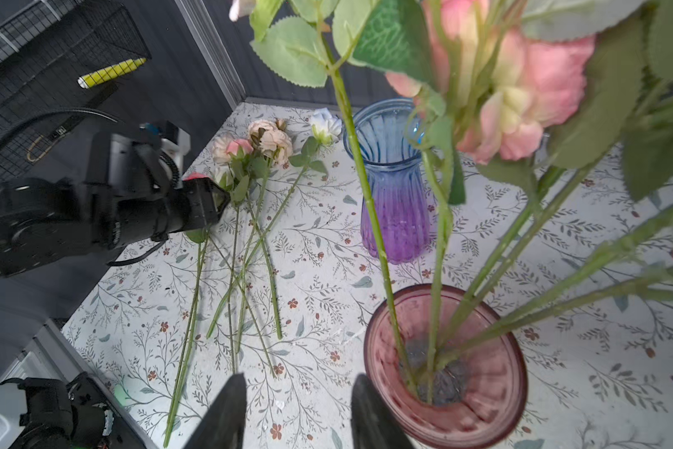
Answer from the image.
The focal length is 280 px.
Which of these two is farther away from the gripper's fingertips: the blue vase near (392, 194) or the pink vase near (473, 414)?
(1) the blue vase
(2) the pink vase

(1)

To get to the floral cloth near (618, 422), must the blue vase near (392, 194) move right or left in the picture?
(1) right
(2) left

(1)

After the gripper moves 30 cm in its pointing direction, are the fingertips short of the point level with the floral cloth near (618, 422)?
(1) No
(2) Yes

(1)

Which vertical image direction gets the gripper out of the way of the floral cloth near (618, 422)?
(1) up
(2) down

(1)

